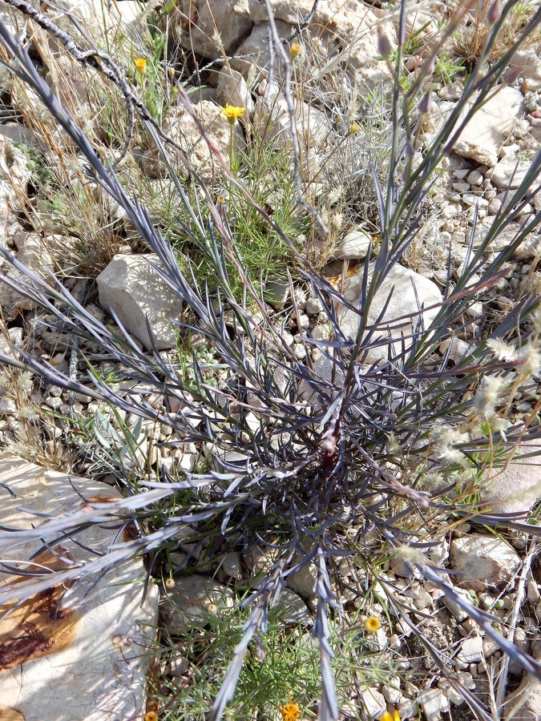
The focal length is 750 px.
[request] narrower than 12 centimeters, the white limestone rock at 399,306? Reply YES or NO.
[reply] YES
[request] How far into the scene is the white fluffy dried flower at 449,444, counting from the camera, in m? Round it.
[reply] 0.37 meters
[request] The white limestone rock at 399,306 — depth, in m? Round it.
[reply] 0.57 meters
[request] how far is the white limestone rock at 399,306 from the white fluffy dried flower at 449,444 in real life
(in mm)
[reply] 220 millimeters
